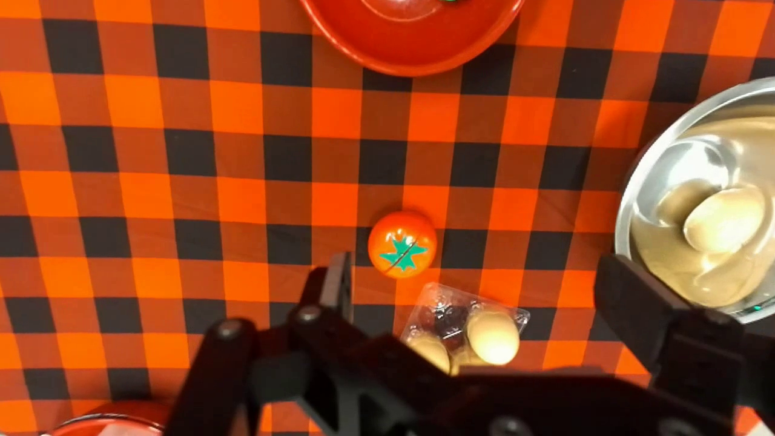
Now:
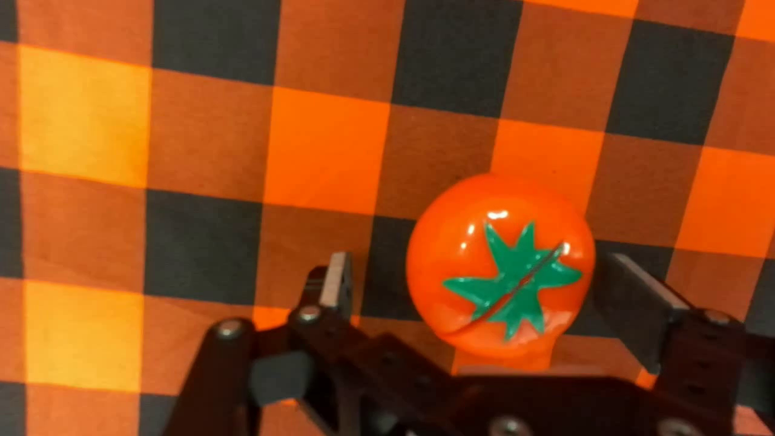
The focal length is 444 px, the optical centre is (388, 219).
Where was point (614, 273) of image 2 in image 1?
on the gripper
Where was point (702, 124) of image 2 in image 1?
[492, 178]
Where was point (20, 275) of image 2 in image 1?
[220, 258]
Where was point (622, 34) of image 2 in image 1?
[451, 148]
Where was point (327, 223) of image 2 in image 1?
[338, 231]
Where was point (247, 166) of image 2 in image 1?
[305, 211]
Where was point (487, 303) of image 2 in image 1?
[394, 260]
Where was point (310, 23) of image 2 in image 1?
[324, 155]
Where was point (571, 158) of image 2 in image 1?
[436, 197]
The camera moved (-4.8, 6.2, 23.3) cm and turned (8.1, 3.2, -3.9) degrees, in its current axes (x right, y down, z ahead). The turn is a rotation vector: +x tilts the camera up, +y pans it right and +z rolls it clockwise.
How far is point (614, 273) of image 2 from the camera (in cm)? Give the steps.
Match in image 1: it moves with the camera, so can't triangulate
Depth ≈ 14.9 cm
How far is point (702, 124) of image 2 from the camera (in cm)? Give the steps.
Match in image 1: (492, 178)
Lens distortion: small
Corrected for the turn = (492, 178) rotated by (-8.1, -3.2, 3.9) degrees = (466, 247)
Disparity in x = 466 − 702 = -236 px
Pixels from centre = 466 − 388 = 78 px
Depth = (focal length × move right − pixels from centre × move ahead) / disparity = (444 × (-4.8) − 78 × 23.3) / (-236) = (-2131.2 − 1817.4) / (-236) = -3948.6 / (-236) = 16.7 cm
